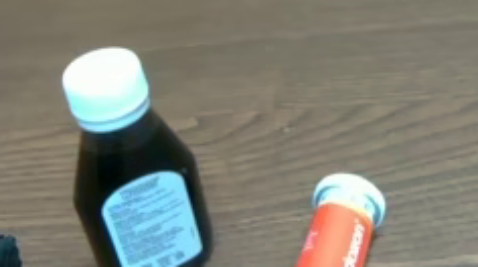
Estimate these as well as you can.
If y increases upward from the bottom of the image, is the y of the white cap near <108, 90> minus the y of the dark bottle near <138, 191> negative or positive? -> positive
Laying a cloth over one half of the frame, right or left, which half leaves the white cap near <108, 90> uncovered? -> right
